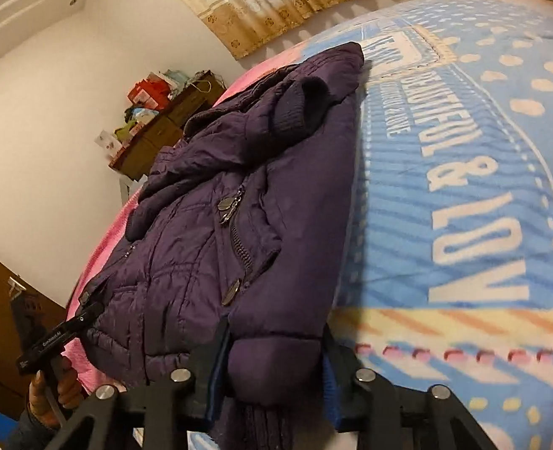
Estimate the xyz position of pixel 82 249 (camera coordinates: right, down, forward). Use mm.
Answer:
(-1379, 128, 1456)

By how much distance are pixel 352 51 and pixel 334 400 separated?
0.380 m

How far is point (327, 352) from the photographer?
0.086 metres

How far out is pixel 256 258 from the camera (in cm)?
13.0

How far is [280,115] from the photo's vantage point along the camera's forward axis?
0.202m

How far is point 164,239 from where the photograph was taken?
0.732 ft

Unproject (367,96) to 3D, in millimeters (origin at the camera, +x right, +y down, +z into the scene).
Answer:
(99, -143, 247)

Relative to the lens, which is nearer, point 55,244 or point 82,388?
point 82,388

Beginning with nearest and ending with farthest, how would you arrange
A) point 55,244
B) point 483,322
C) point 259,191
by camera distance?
1. point 483,322
2. point 259,191
3. point 55,244

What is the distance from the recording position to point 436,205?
0.118 meters

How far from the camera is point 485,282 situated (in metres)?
0.080

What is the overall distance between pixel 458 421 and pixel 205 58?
261.6cm

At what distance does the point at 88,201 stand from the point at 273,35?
1903 millimetres

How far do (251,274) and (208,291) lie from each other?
3.7 cm

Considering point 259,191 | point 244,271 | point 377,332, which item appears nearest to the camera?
point 377,332

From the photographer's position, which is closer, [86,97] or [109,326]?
[109,326]

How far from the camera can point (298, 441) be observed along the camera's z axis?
8.6 centimetres

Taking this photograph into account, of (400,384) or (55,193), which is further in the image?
(55,193)

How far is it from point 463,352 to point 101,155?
2.270 meters

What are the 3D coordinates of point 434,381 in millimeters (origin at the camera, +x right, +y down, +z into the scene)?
(61, 56, 70)

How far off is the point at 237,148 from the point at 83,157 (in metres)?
2.025

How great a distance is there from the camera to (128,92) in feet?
6.301

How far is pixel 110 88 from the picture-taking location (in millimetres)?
1771
